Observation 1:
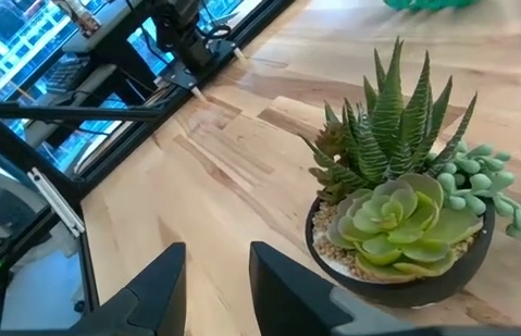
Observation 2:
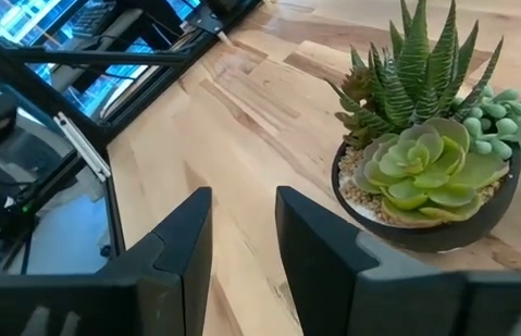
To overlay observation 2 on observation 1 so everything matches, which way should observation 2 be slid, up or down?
Down.
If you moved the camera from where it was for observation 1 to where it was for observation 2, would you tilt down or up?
Down.
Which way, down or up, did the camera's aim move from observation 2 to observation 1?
Up.
